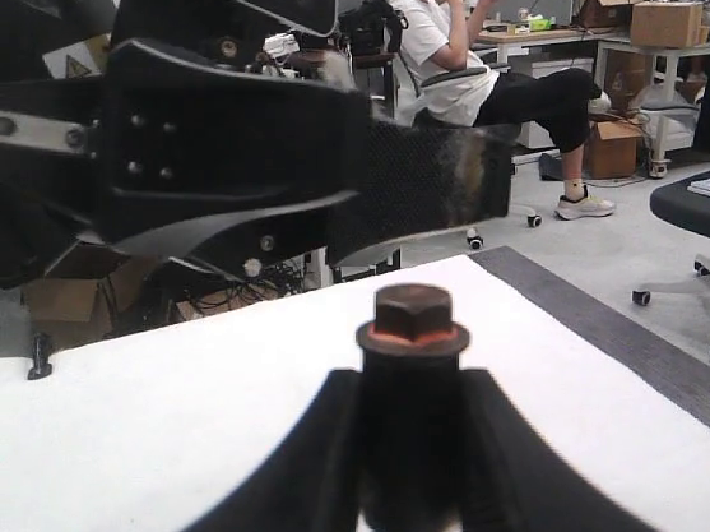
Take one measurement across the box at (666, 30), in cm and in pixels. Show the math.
Actual span: about 18.6 cm
Edges: (666, 3), (666, 47)
Span in the image = 47 - 3 = 44 px
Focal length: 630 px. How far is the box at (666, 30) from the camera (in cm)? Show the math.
Distance = focal length * actual span / span in the image = 630 * 18.6 / 44 = 266.3 cm
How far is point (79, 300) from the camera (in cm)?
180.7
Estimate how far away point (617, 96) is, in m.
3.303
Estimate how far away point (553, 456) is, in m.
0.088
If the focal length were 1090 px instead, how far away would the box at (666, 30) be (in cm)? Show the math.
Distance = focal length * actual span / span in the image = 1090 * 18.6 / 44 = 460.8 cm
